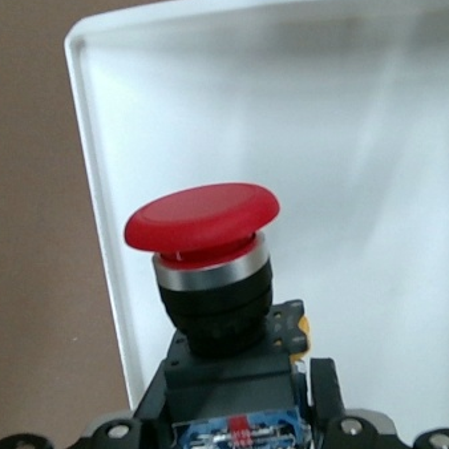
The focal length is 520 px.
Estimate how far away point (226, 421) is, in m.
0.13
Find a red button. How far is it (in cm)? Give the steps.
Pixel: (207, 222)
Edge pixels: (124, 236), (277, 214)
Span in pixels = √((277 - 124)² + (236 - 214)²) = 155 px
Physical span ≈ 4.0 cm
Depth = focal length × physical span / span in pixels = 520 × 4.0 / 155 = 13.4 cm
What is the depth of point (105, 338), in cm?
38.5
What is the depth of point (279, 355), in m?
0.13
